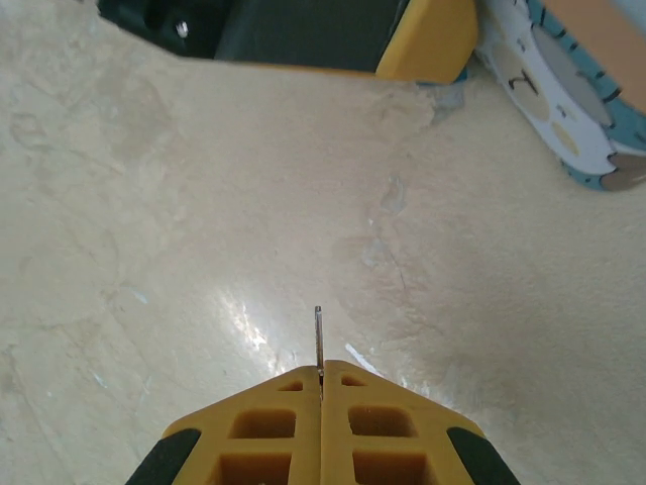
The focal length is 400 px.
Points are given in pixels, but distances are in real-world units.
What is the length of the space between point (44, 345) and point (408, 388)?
0.653 feet

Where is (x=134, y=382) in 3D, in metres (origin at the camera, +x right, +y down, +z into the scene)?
(-0.090, 0.067, 0.186)

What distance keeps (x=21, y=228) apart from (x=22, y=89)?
0.098 m

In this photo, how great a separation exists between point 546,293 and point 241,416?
103mm

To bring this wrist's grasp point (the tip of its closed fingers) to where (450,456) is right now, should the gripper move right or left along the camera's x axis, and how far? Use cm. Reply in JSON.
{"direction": "right", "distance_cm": 1.7}

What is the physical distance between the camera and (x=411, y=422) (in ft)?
0.221

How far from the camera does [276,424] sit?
74 mm

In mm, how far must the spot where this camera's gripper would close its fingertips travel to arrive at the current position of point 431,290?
61

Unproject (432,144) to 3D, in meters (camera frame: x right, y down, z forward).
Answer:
(0.040, -0.036, 0.147)

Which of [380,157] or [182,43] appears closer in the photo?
[182,43]

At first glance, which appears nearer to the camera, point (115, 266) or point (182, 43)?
point (182, 43)

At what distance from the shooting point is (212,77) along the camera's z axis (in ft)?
0.643

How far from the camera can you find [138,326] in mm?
190

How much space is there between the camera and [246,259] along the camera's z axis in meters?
0.171

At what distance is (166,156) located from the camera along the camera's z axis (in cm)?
20.0

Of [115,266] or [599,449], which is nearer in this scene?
[599,449]

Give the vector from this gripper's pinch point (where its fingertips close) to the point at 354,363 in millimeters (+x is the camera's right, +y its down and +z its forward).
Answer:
(10, 10, 52)

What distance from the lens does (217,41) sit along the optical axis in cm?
7.7

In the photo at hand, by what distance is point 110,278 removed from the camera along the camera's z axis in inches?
7.99

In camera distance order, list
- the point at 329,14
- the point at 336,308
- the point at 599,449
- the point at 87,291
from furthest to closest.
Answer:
the point at 87,291, the point at 336,308, the point at 599,449, the point at 329,14

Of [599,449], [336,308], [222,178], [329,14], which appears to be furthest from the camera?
[222,178]

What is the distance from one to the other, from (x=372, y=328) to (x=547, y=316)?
0.058 metres

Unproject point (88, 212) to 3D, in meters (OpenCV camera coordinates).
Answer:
(-0.131, -0.016, 0.217)

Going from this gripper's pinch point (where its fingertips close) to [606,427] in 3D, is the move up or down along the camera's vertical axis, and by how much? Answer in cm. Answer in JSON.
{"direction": "down", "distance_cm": 1.9}

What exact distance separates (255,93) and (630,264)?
0.525ft

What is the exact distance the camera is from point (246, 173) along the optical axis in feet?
0.586

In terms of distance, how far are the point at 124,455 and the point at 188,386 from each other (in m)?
0.049
